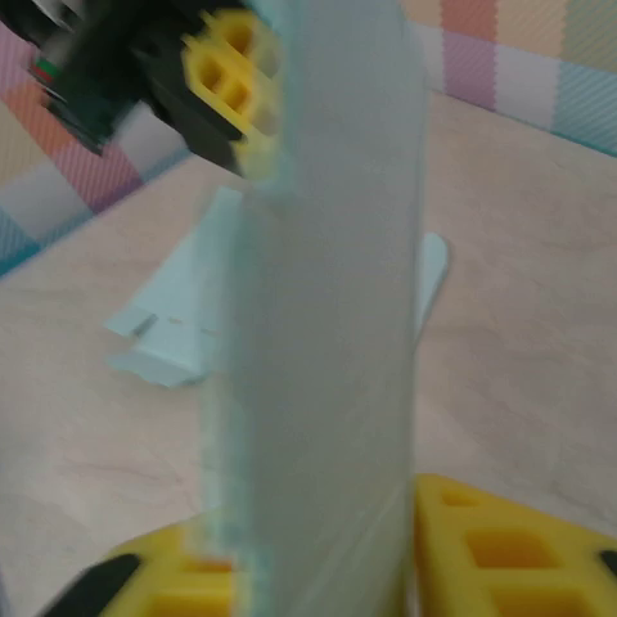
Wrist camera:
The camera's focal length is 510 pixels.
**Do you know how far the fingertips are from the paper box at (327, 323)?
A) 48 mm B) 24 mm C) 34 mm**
A

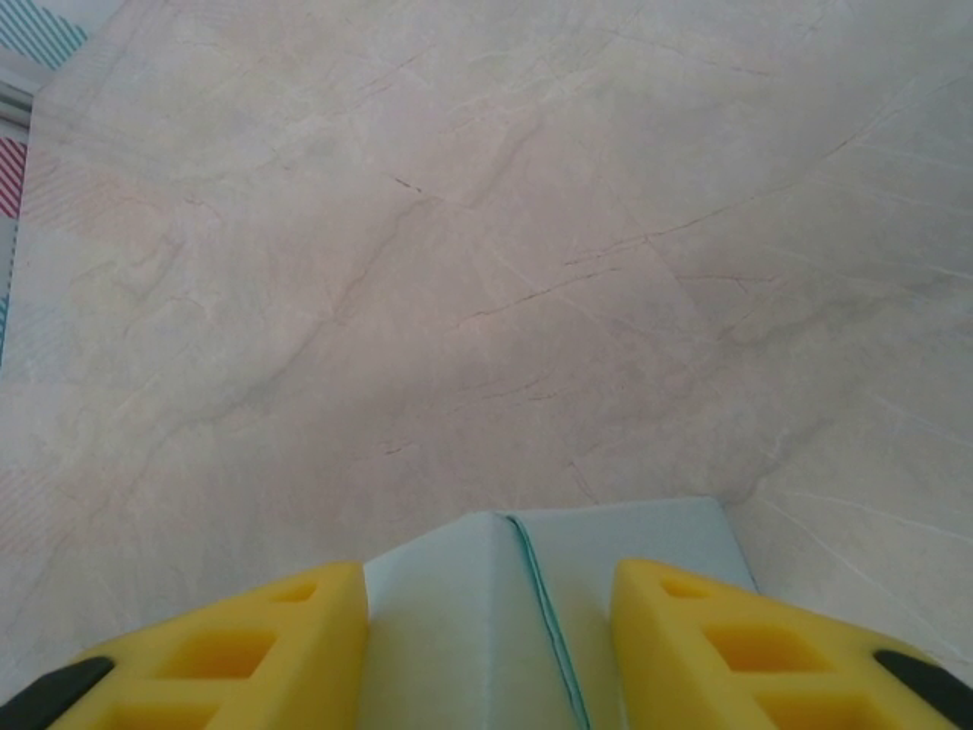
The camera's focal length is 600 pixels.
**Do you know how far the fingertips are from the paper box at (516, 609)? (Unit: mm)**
6 mm.

